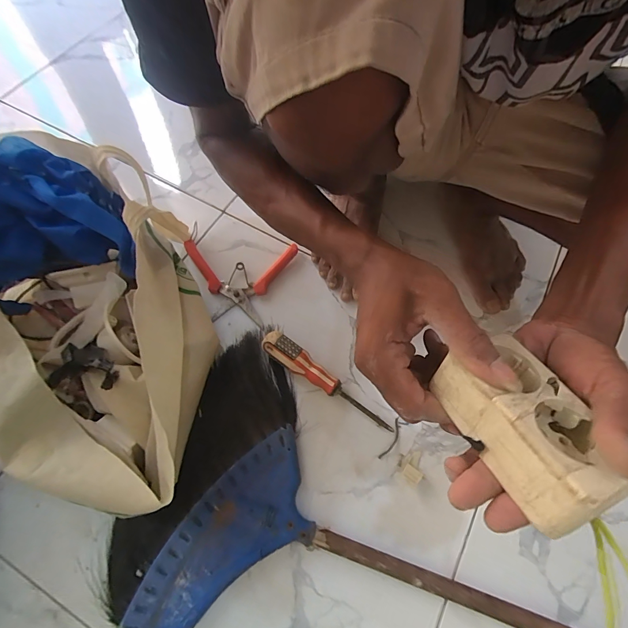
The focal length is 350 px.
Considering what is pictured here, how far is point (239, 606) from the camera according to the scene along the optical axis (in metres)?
0.36

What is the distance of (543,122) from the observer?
1.083 feet

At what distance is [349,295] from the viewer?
1.676 feet

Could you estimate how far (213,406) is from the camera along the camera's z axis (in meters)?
0.44

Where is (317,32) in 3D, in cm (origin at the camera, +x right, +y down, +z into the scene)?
(0.1, -11.9, 15.0)

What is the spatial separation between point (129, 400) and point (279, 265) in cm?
26.4

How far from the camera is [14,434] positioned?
316mm

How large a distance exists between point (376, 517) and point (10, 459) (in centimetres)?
36.7

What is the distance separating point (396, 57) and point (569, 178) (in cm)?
27.8

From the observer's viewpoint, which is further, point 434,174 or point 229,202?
point 229,202

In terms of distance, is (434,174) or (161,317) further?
(434,174)

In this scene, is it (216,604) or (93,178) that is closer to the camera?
(216,604)

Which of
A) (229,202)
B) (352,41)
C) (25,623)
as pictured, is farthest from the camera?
(229,202)

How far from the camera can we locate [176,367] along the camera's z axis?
379mm

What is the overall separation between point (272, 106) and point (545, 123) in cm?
28.6

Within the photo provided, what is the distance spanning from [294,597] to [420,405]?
0.963 feet

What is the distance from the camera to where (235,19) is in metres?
0.17

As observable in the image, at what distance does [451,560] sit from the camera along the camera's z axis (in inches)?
15.49

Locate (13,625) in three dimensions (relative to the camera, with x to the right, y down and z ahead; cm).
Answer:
(-30.1, 31.1, 35.4)

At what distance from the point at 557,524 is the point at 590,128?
1.087ft

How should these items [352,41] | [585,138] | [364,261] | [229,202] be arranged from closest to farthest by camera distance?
[352,41] < [364,261] < [585,138] < [229,202]

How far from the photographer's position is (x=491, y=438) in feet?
0.66

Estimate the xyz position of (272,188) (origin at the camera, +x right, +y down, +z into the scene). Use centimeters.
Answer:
(-3.8, -11.5, 32.5)
